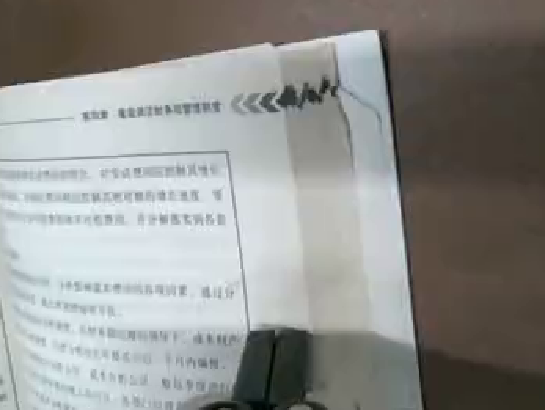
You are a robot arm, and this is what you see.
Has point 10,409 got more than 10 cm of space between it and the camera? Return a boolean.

True

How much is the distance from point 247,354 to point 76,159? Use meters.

The distance is about 0.079 m.

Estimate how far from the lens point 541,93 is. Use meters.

I'd estimate 0.114 m.

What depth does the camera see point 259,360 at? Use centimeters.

Maybe 13.7 cm.

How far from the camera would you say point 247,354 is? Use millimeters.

About 140 mm.

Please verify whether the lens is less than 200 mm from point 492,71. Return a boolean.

True

